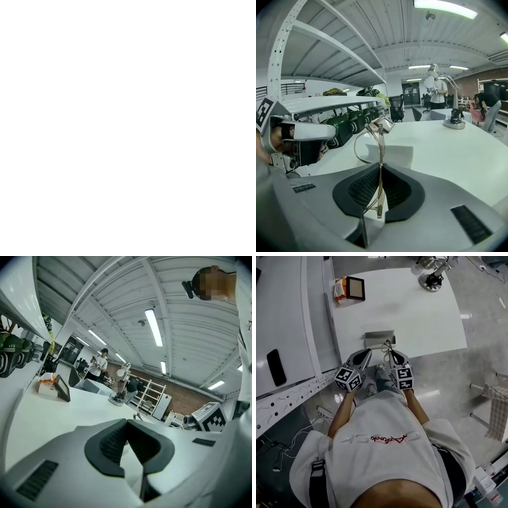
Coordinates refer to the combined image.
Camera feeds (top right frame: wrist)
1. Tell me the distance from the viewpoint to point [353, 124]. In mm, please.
761
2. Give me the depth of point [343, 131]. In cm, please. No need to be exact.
58
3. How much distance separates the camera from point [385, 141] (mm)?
345
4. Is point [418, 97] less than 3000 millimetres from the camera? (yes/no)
no
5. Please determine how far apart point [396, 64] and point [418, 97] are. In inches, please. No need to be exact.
99
